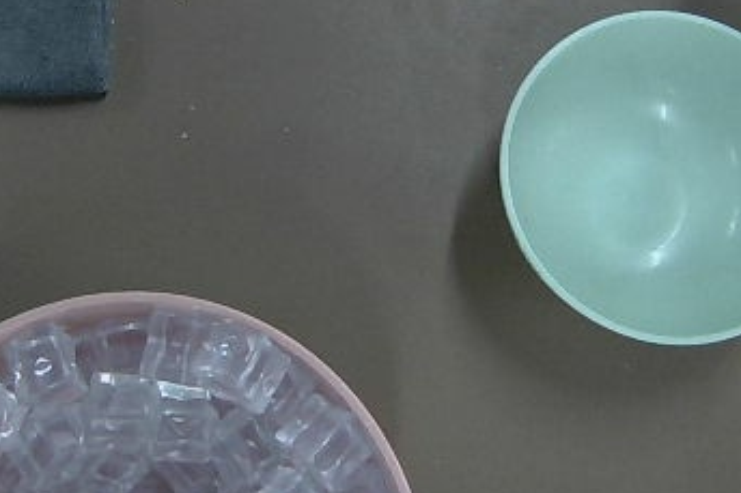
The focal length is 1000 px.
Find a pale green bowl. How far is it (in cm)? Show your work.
Pixel: (670, 166)
Edges: (668, 11), (668, 343)
Size in pixels = 343 - 11 = 332 px
Actual size ~ 13.4 cm
Depth = focal length * actual size / size in pixels = 1000 * 13.4 / 332 = 40.4 cm
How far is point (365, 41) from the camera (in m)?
0.463
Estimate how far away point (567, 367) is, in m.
0.433
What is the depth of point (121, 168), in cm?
44.8
